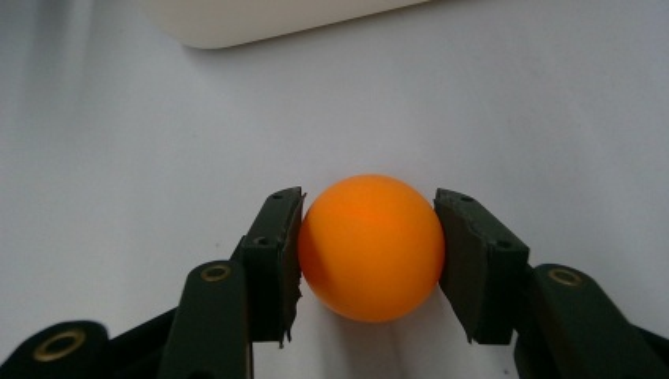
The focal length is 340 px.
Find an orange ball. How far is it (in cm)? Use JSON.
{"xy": [370, 240], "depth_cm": 6.7}
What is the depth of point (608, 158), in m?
0.126
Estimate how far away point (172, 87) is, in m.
0.160
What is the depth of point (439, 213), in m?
0.085
